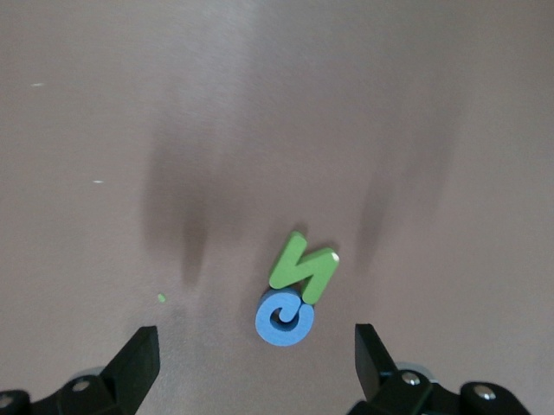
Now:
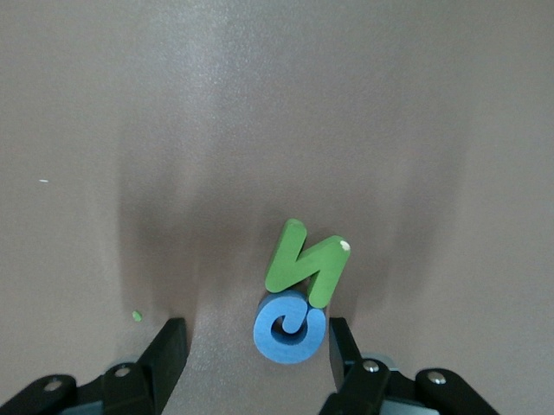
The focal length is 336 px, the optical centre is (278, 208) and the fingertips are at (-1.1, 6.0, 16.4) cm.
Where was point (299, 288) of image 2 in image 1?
[296, 287]
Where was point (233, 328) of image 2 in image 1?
[238, 314]
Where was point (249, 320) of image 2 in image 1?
[252, 308]
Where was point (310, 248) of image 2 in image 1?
[308, 255]
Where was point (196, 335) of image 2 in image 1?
[207, 318]
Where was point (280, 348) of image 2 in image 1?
[275, 333]
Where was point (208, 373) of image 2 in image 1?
[214, 348]
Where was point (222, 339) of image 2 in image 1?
[228, 322]
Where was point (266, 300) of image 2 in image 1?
[268, 294]
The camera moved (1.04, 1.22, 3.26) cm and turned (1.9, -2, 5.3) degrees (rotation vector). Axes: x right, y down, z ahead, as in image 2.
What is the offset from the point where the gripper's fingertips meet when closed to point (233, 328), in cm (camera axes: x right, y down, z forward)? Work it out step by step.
In image 1: (238, 314)
Lens distortion: small
Corrected for the turn = (238, 314) rotated by (-1.9, 2, -5.3) degrees = (260, 329)
Disparity in x = 260 - 233 = 27 px
Pixels from centre = 260 - 278 = -18 px
Depth = (focal length * move right - pixels from centre * move ahead) / disparity = (336 * 1.04 - (-18) * 3.26) / 27 = (349.44 - (-58.68)) / 27 = 408.12 / 27 = 15.1 cm
Right of the camera = (x - centre x) * depth / focal length = (233 - 278) * 15.1 / 336 = -2.0 cm
Down from the camera = (y - centre y) * depth / focal length = (328 - 208) * 15.1 / 336 = 5.4 cm
From the fingertips = (right, down, depth) - fingertips = (-2.0, 5.4, 15.1) - (-1.1, 6.0, 16.4) = (-0.9, -0.6, -1.3) cm
Is that point where the fingertips would close? yes
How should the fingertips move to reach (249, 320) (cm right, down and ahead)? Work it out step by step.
In image 1: (252, 308)
Lens distortion: small
Corrected for the turn = (252, 308) rotated by (-1.9, 2, -5.3) degrees = (273, 322)
Disparity in x = 273 - 249 = 24 px
Pixels from centre = 273 - 278 = -5 px
Depth = (focal length * move right - pixels from centre * move ahead) / disparity = (336 * 1.04 - (-5) * 3.26) / 24 = (349.44 - (-16.3)) / 24 = 365.74 / 24 = 15.2 cm
Right of the camera = (x - centre x) * depth / focal length = (249 - 278) * 15.2 / 336 = -1.3 cm
Down from the camera = (y - centre y) * depth / focal length = (320 - 208) * 15.2 / 336 = 5.1 cm
From the fingertips = (right, down, depth) - fingertips = (-1.3, 5.1, 15.2) - (-1.1, 6.0, 16.4) = (-0.2, -0.9, -1.2) cm
Is that point where the fingertips would close? maybe
